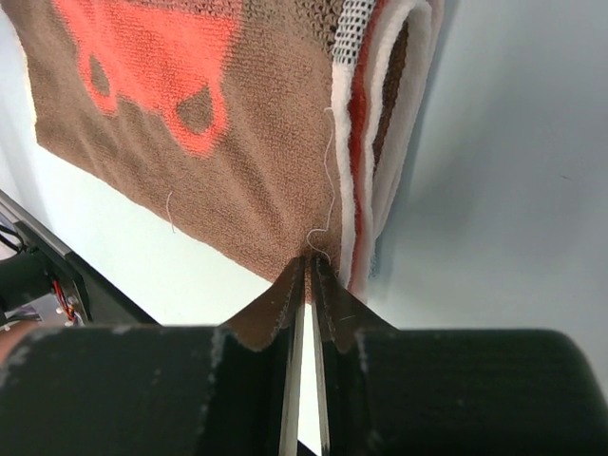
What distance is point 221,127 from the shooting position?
6.31 inches

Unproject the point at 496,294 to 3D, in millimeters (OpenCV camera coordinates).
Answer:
(66, 25, 126)

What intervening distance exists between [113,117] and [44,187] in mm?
281

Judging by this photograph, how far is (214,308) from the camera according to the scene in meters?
0.26

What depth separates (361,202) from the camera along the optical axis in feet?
0.42

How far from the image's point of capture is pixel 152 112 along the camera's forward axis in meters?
0.18

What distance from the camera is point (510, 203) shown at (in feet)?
0.37

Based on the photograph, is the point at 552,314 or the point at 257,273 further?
the point at 257,273

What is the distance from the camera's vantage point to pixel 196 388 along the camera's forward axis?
1.22 inches

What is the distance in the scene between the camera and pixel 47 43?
22.7cm

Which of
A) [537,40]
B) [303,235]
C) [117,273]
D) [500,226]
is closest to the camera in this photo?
[537,40]

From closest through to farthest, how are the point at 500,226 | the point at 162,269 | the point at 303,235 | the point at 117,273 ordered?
the point at 500,226, the point at 303,235, the point at 162,269, the point at 117,273

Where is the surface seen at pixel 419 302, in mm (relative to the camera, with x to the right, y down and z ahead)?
(47, 33, 148)

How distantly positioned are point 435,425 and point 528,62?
0.10 m

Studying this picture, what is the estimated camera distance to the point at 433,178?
0.13 meters

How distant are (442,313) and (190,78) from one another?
140 millimetres

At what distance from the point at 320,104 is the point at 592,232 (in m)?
0.09

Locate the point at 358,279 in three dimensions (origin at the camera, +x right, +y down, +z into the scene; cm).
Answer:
(2.2, 2.3, 14.3)

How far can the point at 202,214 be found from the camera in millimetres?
186

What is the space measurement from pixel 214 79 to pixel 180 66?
0.02 meters

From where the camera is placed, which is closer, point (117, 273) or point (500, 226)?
point (500, 226)
